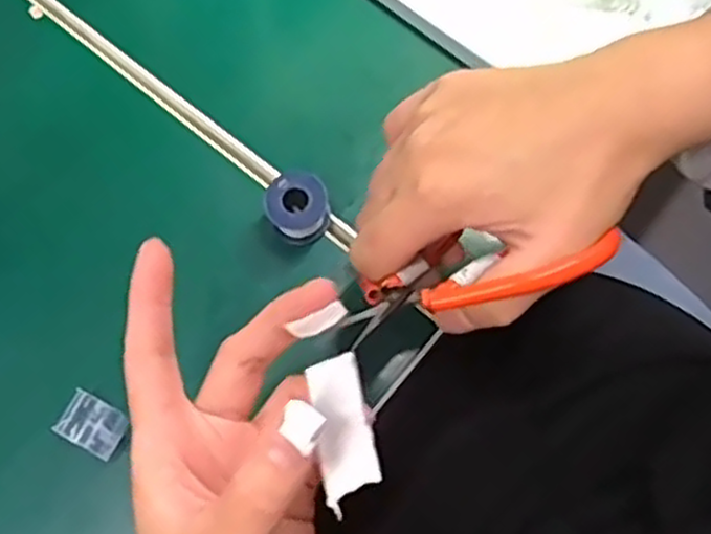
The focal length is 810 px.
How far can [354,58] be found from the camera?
0.464 metres

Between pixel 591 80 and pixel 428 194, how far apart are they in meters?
0.070

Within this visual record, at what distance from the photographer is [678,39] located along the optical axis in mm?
302

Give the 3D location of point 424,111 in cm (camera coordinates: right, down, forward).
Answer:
(2.6, -6.0, 30.9)

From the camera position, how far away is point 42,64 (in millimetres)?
424

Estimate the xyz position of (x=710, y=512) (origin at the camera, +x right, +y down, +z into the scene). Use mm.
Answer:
(135, 94, 328)

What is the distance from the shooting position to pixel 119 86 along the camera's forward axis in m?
0.421

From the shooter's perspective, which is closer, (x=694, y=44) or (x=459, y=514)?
(x=694, y=44)

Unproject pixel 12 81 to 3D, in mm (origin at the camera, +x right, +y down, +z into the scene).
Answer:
(-186, -101, 420)

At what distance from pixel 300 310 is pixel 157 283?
0.056 meters

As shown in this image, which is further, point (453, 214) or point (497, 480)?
point (497, 480)

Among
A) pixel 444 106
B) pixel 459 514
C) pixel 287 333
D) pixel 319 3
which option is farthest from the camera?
pixel 459 514

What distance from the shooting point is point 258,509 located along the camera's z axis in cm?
23.2

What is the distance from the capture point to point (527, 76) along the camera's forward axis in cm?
29.8

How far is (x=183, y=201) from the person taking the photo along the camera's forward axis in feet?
1.318

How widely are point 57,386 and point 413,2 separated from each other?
26.7cm

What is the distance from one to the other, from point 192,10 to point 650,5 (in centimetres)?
26.6

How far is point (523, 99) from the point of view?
0.956 ft

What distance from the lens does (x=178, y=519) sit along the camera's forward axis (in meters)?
0.254

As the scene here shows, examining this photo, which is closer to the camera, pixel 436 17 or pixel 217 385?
pixel 217 385

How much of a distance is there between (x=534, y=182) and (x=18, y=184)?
266 mm

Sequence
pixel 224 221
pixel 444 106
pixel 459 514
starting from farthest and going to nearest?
1. pixel 459 514
2. pixel 224 221
3. pixel 444 106

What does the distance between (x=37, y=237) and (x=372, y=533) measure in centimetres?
30.0
